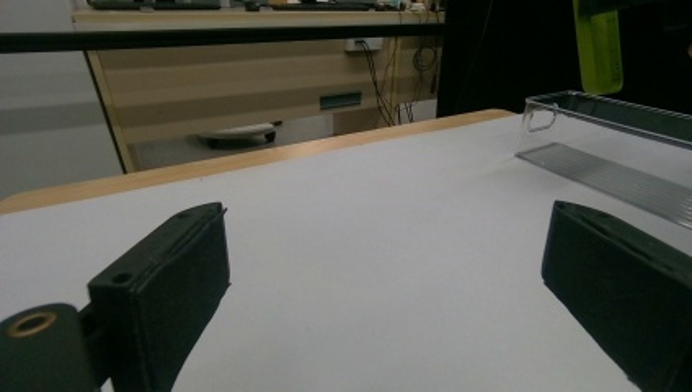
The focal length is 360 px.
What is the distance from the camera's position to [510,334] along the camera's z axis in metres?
0.212

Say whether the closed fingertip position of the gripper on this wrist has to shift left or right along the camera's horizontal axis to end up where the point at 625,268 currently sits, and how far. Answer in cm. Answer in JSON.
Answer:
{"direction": "right", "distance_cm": 4.5}

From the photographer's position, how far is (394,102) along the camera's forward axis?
1.720 meters

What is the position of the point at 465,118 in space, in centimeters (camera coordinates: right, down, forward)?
(21.7, -14.1, 64.2)

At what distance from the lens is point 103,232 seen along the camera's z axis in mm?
298

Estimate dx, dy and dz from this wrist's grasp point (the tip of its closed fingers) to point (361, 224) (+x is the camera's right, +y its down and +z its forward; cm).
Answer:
(0.4, 1.8, 20.2)

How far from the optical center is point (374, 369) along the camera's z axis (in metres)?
0.191

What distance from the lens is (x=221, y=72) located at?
1.313 m

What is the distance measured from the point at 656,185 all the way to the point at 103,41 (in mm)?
1086

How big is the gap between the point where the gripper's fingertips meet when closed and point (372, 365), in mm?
117

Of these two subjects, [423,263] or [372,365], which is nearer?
[372,365]

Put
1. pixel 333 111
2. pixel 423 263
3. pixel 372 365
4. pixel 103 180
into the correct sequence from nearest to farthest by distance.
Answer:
pixel 372 365 → pixel 423 263 → pixel 103 180 → pixel 333 111

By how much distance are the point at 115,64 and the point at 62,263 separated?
1.137 metres

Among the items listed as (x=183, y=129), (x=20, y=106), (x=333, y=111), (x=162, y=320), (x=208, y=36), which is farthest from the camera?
(x=333, y=111)

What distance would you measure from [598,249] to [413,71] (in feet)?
5.711

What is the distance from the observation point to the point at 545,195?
365 mm

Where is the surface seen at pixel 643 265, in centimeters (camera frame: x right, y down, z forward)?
(5.5, 1.3, 6.5)

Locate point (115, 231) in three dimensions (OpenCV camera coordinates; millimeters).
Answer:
(-197, 30, 300)

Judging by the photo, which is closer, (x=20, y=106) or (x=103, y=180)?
(x=103, y=180)

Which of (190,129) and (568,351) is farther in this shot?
(190,129)

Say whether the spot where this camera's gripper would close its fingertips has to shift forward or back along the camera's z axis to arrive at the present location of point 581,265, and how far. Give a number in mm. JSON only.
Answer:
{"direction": "back", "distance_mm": 34}

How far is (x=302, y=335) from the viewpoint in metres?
0.210

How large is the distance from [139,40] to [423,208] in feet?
2.967

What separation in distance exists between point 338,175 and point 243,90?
1.131 m

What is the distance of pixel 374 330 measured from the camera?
21.4 cm

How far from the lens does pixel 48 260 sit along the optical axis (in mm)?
265

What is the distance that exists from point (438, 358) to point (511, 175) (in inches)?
10.82
